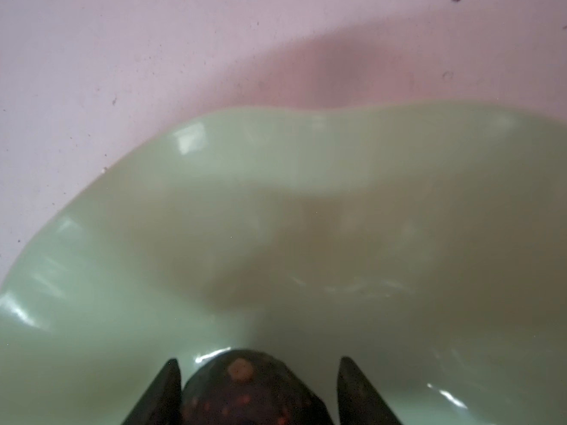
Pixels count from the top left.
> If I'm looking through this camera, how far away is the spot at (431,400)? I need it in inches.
~4.4 in
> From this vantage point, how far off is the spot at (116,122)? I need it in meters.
~0.152 m
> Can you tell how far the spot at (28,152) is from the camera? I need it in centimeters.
~16.2 cm
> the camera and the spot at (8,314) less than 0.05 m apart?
No
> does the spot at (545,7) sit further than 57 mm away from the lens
Yes
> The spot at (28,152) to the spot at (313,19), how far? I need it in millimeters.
~179 mm
